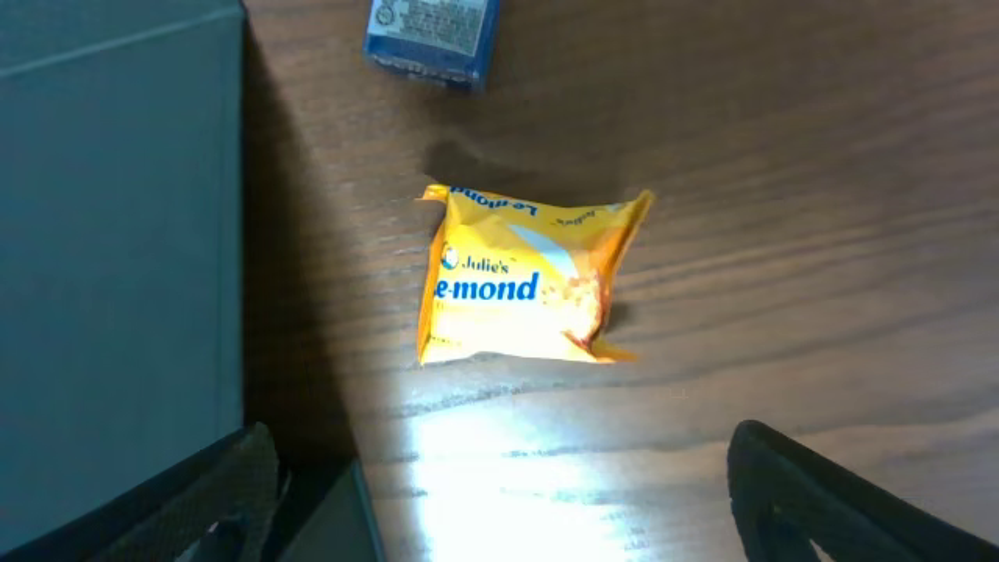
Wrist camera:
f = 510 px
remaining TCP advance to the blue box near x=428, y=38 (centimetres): 9.9
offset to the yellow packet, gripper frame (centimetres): 0.9 to the right, 1.5 up and 6.8 forward
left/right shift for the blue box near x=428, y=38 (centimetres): 2.1 to the left
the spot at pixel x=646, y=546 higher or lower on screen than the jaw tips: lower
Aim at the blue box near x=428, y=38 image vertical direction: up
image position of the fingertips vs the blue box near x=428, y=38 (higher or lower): lower
